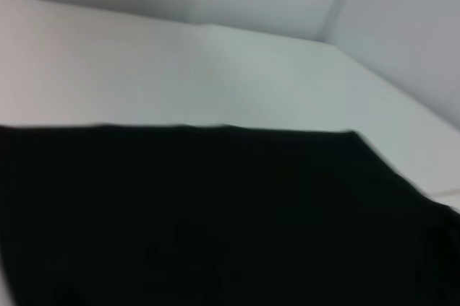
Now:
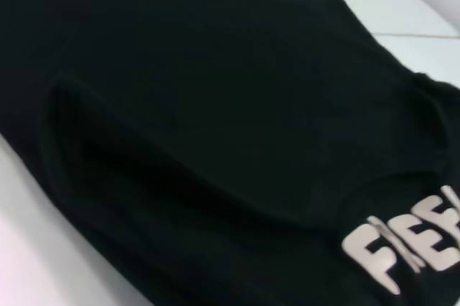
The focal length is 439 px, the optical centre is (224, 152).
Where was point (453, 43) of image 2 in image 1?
out of view
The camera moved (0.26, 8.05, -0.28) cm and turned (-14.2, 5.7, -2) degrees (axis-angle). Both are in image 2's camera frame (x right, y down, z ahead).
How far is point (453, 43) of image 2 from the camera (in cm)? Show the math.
Match in image 1: out of view, so can't triangulate
Depth ≈ 77.0 cm
